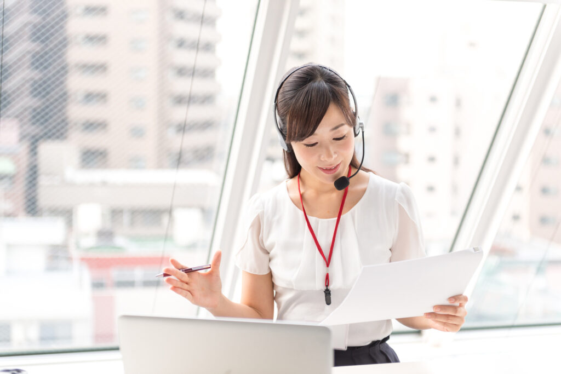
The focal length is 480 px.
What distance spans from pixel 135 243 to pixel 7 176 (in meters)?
0.61

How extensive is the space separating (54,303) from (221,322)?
1.74 m

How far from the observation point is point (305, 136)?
1.32 m

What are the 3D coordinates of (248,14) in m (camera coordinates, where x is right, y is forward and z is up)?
(-0.14, 2.09, 0.76)

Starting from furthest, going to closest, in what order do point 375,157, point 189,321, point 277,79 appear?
1. point 375,157
2. point 277,79
3. point 189,321

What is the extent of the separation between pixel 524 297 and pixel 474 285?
0.44 m

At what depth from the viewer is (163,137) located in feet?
7.05

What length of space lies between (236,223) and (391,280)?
1.32m

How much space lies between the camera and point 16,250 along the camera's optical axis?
6.95 feet

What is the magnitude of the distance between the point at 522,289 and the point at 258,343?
2.55m

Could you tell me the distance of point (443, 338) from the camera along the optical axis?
8.83ft

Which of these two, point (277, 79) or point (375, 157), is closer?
point (277, 79)

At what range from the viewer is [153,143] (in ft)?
7.04

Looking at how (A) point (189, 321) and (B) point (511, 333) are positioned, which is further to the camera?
(B) point (511, 333)

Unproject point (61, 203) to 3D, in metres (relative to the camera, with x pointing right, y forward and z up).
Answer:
(-0.97, 2.10, -0.08)

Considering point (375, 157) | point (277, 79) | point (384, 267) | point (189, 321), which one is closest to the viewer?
point (189, 321)

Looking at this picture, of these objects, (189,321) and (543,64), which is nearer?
(189,321)

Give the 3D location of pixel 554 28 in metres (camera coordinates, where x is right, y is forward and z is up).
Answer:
(1.30, 2.26, 0.75)

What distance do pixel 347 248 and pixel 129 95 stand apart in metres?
1.24

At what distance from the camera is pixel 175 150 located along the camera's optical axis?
217 cm

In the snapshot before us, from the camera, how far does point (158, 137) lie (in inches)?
84.4

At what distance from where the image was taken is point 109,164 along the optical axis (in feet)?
6.95

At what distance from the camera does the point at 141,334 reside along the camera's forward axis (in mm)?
856
